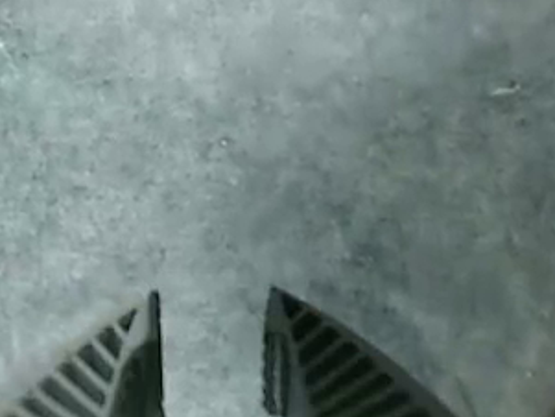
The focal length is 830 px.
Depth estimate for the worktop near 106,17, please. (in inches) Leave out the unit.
6.7
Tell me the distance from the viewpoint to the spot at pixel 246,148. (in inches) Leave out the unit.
6.5
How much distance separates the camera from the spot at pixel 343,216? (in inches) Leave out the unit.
6.4
